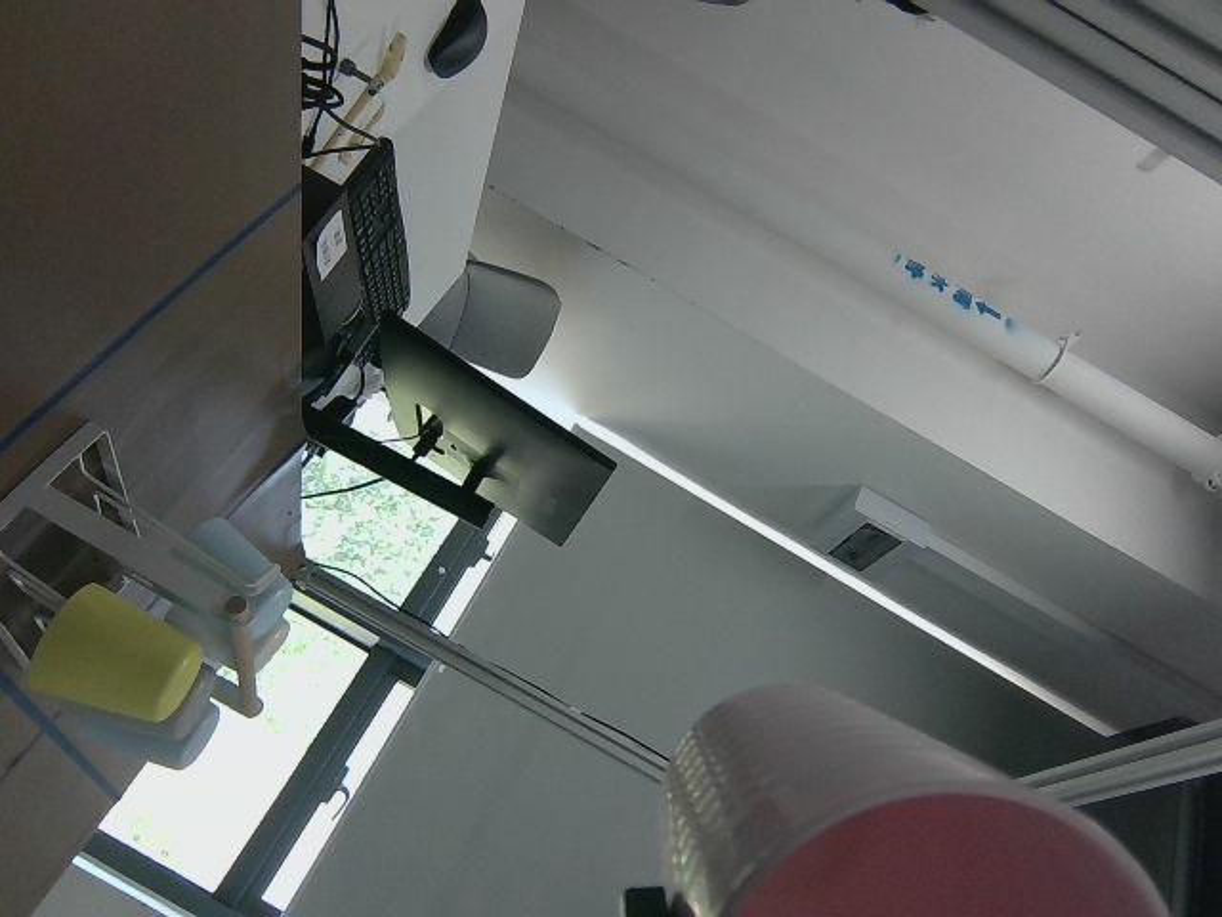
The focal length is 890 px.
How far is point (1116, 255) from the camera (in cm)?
251.1
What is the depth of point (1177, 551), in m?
2.419
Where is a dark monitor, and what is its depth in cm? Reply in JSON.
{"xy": [510, 457], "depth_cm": 113.9}
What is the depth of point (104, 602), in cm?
58.7
